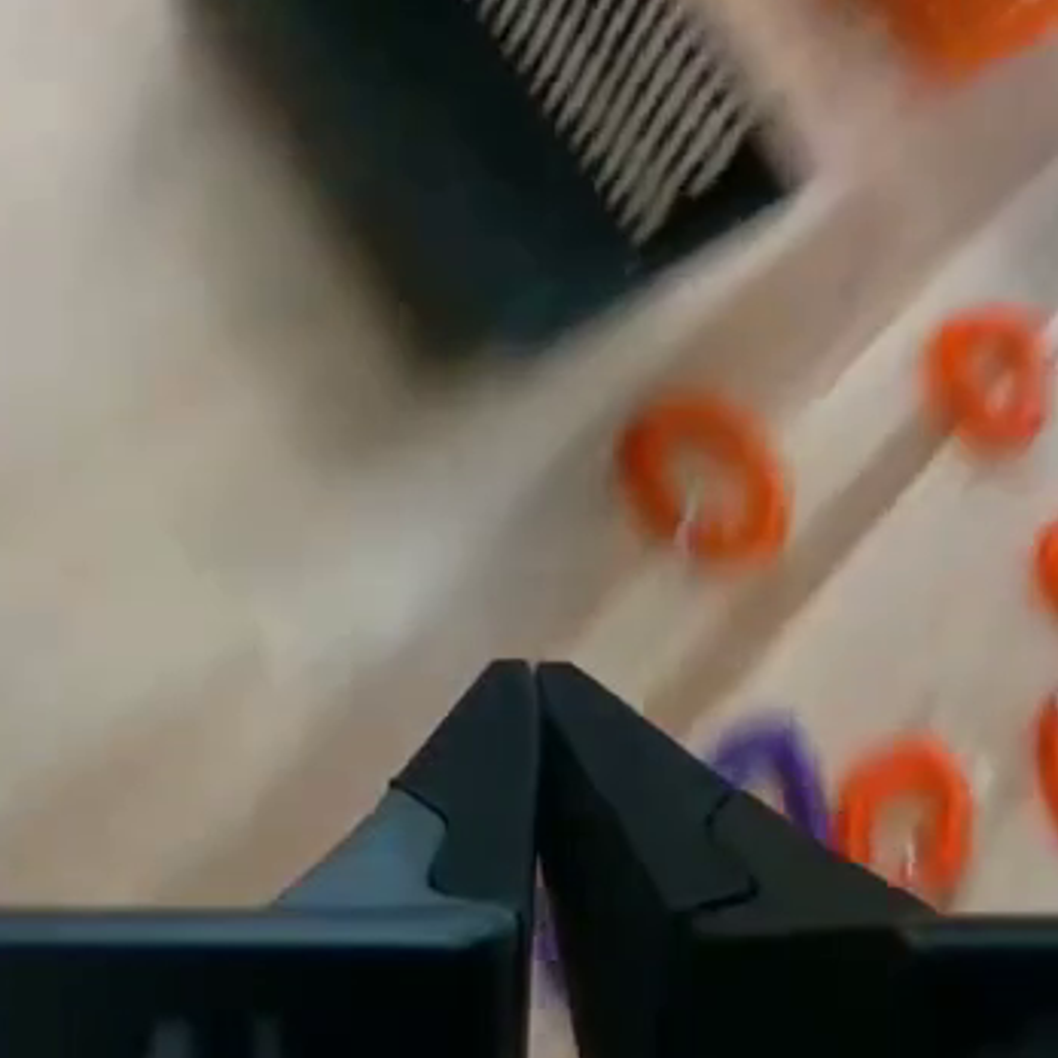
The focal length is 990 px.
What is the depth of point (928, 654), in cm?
31.7
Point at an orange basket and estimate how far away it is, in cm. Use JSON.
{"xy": [992, 32], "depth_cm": 35.2}
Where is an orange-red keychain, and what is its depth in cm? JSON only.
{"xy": [687, 425], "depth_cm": 29.3}
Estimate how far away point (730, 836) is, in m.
0.068
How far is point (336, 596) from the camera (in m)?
0.241
